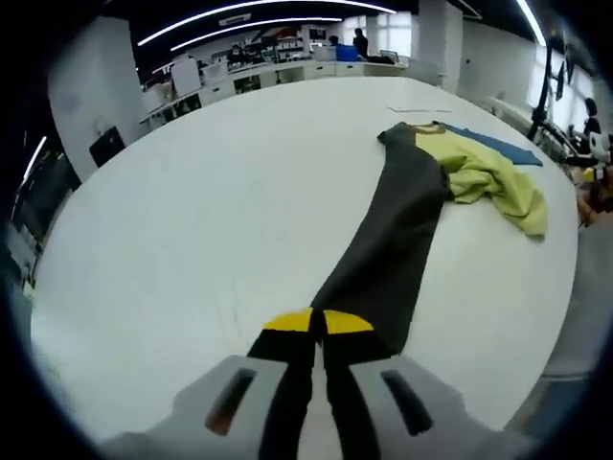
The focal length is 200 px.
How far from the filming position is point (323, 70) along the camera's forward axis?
182.1 centimetres

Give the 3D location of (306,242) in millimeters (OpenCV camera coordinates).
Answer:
(-9, 18, 197)

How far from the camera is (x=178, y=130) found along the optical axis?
1.740ft

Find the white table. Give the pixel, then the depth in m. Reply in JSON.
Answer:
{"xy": [182, 230], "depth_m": 0.221}

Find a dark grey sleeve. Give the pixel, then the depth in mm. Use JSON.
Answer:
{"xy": [388, 240], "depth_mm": 162}

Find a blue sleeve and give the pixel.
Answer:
(504, 146)

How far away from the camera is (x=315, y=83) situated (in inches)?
28.82

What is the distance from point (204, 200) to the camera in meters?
0.25

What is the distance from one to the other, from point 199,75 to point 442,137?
2258 mm

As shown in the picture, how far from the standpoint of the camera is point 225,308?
0.16 metres

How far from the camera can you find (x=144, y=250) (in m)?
0.20

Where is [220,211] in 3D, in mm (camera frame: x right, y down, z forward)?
(-120, -17, 236)

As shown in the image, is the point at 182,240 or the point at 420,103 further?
the point at 420,103

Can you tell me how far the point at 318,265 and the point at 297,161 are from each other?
0.18m

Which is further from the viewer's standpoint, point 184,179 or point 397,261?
point 184,179

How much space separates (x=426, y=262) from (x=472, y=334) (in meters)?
0.09

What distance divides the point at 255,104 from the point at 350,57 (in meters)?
2.30

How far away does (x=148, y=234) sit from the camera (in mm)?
222

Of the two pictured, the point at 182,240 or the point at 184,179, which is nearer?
the point at 182,240

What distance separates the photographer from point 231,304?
0.16 meters
